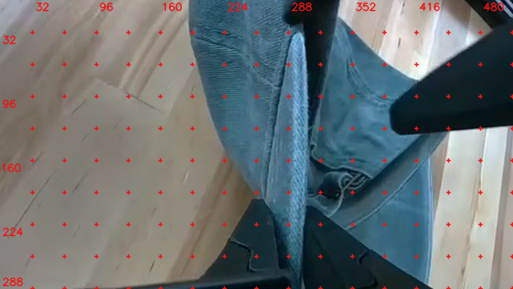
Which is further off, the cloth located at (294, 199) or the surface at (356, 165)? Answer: the surface at (356, 165)
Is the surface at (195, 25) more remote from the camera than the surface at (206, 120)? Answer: no
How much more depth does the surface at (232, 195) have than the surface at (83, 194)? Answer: 33 mm
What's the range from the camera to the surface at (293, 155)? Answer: 95 mm
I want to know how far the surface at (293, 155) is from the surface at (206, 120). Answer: 107 mm
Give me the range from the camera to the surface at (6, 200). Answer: 146 mm
